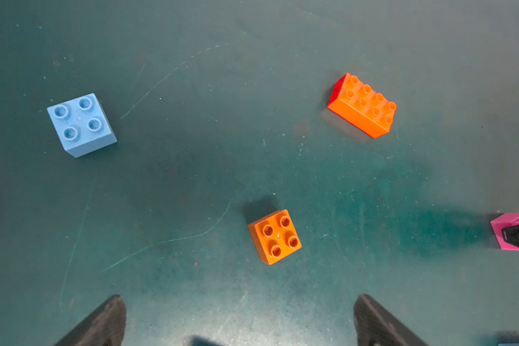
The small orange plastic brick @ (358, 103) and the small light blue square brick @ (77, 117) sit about 241 millimeters from each other.
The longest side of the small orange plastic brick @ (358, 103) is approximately 65 millimeters.
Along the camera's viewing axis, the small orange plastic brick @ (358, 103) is 230 millimeters out.
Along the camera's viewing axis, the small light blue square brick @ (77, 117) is 168 millimeters out.
